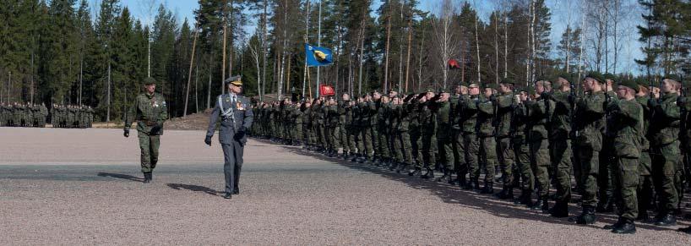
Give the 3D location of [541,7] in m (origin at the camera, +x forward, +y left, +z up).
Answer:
(42.22, -12.32, 7.29)

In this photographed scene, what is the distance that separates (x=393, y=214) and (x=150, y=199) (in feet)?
12.0

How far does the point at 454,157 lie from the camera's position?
12719 mm

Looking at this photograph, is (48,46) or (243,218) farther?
(48,46)

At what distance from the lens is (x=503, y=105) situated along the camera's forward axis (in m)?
10.6

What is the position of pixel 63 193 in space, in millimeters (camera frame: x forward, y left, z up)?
(10352, 4352, -1083)

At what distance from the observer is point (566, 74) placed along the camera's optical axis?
9.16m

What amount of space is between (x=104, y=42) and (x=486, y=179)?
245 ft

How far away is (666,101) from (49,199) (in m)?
8.55

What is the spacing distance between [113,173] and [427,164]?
646 cm

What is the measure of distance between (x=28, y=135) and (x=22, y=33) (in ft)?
162

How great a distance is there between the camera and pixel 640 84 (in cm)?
1013

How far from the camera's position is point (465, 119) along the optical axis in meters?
11.7

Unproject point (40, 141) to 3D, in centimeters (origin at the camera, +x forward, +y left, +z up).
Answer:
(2538, 1156, -70)

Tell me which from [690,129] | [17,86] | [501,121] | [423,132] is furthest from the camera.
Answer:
[17,86]

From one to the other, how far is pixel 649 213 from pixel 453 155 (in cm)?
386

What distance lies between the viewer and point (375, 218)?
8430 millimetres

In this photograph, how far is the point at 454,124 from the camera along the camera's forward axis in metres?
12.1

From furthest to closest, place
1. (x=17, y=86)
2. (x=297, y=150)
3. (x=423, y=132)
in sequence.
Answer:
1. (x=17, y=86)
2. (x=297, y=150)
3. (x=423, y=132)

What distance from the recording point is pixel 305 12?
6138 centimetres

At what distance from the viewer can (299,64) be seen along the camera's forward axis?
7594cm

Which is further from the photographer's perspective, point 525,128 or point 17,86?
point 17,86
